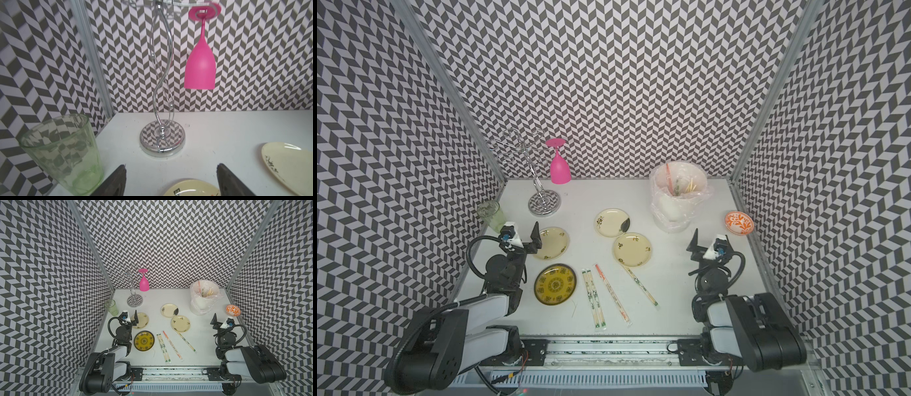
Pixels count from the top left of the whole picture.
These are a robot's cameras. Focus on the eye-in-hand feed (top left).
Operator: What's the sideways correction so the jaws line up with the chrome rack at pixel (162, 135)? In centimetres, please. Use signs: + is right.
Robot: -1.1
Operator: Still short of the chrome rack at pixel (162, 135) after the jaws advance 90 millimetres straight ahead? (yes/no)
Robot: Yes.
